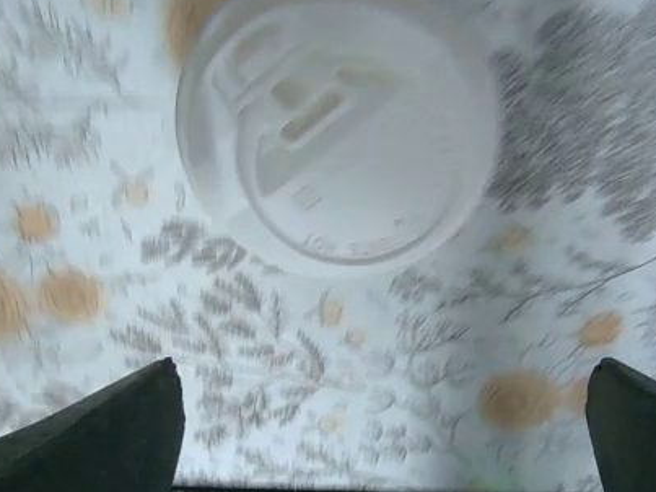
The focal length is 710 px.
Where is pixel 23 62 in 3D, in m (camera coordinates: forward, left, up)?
(0.285, 0.117, 0.070)

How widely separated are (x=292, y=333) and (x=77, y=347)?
10.3cm

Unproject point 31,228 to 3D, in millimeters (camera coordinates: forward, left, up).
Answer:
(318, 128, 7)

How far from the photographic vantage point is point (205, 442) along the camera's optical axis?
1.210ft

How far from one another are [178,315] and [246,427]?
0.073m

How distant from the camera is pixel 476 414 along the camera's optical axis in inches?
13.90

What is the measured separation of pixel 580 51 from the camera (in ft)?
0.888

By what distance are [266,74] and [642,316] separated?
0.231 m

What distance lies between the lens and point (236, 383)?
35.0 cm

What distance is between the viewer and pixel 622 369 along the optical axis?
0.414 ft

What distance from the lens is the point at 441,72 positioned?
179 millimetres

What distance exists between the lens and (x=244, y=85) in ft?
0.596

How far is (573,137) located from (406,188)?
12.4 centimetres

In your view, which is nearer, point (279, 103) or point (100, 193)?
point (279, 103)

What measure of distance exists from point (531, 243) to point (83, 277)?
202 mm

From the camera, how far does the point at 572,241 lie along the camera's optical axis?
307 mm

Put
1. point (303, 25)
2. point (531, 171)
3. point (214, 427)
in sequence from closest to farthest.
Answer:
point (303, 25) < point (531, 171) < point (214, 427)

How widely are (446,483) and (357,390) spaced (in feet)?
0.264

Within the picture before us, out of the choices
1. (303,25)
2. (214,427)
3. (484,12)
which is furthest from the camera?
(214,427)

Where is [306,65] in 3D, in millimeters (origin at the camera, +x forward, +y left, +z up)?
(179, 5, 45)

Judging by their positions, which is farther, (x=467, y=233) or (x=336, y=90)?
(x=467, y=233)

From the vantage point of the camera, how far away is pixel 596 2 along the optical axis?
26.2 centimetres

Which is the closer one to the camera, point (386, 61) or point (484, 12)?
point (386, 61)
